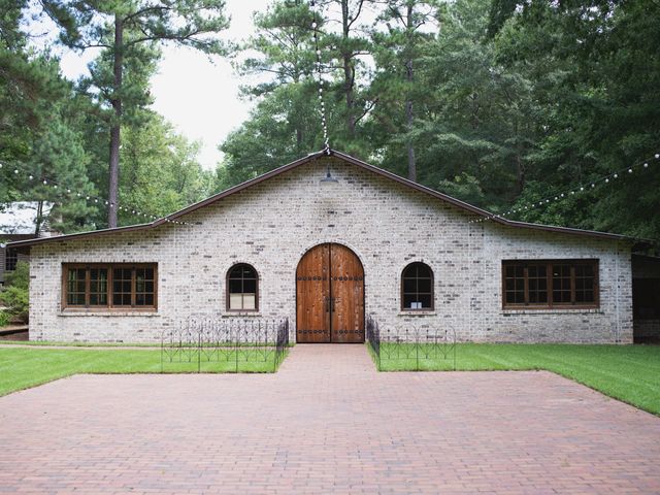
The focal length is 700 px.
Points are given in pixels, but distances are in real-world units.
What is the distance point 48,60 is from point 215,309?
12.0 m

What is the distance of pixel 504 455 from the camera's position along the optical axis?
6605mm

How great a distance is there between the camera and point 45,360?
46.9 ft

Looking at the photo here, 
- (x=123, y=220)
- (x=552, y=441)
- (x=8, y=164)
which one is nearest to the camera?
(x=552, y=441)

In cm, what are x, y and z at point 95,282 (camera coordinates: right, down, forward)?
(-638, 94, 1892)

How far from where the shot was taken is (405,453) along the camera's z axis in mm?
6707

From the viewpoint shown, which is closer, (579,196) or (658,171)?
(658,171)

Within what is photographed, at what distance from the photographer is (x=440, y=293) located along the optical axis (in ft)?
60.4

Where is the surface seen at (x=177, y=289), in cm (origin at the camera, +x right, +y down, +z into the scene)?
(-404, 111, 1847)

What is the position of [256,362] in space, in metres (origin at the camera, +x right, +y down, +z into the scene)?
(-1.46, 2.28, 13.83)

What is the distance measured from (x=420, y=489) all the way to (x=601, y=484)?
58.5 inches

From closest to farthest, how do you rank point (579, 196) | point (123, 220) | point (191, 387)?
point (191, 387) < point (579, 196) < point (123, 220)

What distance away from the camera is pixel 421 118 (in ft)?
123

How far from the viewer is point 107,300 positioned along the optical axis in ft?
61.9

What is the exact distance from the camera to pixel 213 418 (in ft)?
27.8

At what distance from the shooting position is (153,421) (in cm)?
830

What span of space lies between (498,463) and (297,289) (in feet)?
40.8

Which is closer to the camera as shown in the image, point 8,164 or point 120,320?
point 120,320

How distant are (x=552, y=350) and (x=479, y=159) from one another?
16659 mm

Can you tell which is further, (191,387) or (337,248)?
(337,248)

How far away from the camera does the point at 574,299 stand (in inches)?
731

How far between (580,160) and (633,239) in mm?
9333

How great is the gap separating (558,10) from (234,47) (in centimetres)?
1695
